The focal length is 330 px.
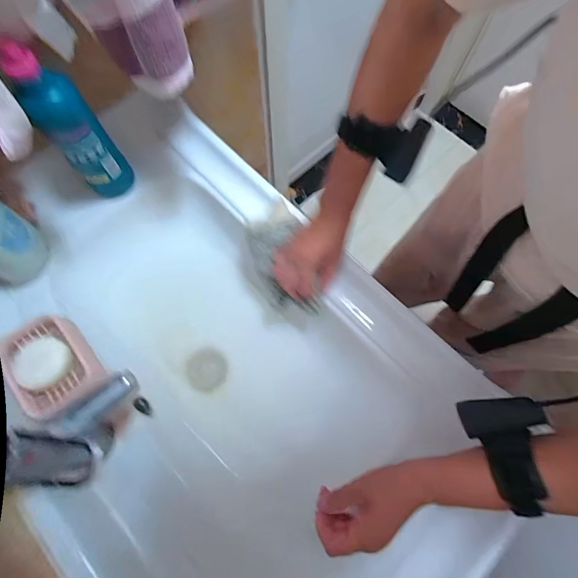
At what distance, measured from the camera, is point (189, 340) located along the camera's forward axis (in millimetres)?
600

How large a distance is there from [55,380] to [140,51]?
1.280ft

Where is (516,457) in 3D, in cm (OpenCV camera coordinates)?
(21.0, 15.6, 30.6)

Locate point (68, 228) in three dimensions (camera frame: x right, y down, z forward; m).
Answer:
(-0.358, -0.098, 0.535)

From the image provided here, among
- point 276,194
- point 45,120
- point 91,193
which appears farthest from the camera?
point 91,193

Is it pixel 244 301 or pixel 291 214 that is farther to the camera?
pixel 244 301

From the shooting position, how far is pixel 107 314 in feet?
1.860

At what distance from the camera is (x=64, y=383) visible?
1.399 ft

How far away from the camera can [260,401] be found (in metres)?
0.558

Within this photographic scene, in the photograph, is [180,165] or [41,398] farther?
[180,165]

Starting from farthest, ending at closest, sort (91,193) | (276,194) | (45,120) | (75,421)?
(91,193), (276,194), (45,120), (75,421)

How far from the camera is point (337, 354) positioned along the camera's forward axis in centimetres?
58.3

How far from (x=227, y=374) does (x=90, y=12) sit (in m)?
0.506

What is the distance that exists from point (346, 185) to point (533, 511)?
376mm

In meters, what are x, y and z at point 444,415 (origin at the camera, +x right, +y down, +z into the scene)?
(0.221, 0.179, 0.470)

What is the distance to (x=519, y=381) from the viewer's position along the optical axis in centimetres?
52.4

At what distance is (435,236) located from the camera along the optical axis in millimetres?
566

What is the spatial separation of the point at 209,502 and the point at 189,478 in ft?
0.146

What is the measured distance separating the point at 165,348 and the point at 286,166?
41.52 inches

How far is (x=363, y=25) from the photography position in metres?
1.061

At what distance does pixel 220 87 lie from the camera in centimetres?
66.8

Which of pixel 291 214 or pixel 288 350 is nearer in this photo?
pixel 291 214

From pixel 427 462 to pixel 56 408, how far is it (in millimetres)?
440
